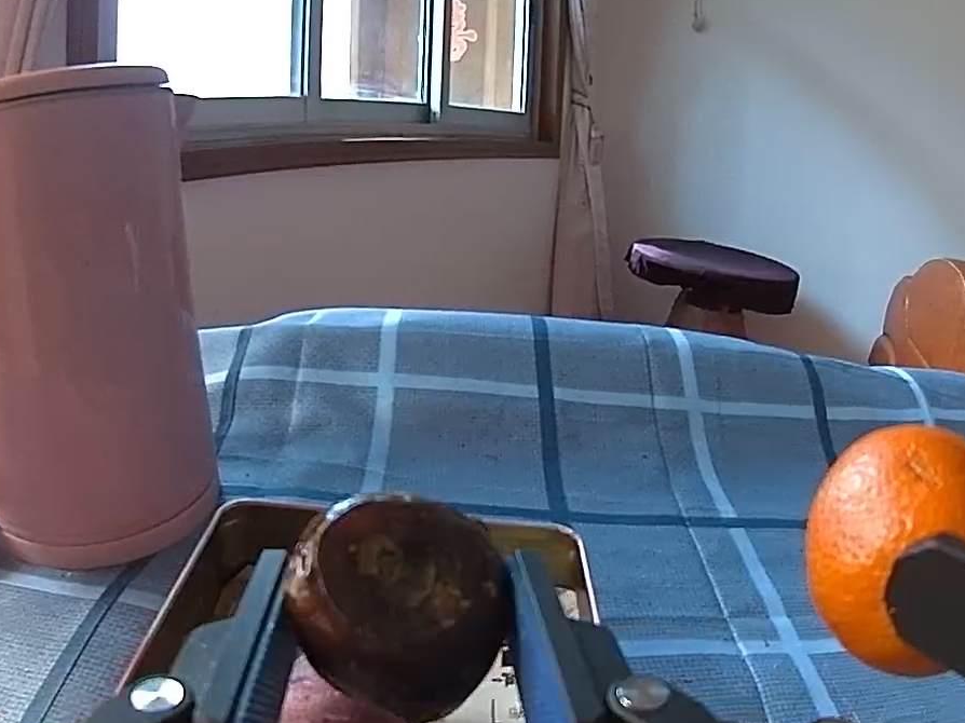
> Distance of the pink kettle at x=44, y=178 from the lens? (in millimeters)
roughly 230 mm
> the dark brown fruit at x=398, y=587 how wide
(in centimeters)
roughly 3.8 cm
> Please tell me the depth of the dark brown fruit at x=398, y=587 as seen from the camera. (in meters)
roughly 0.103 m
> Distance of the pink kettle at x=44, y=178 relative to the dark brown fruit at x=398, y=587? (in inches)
roughly 9.0 in
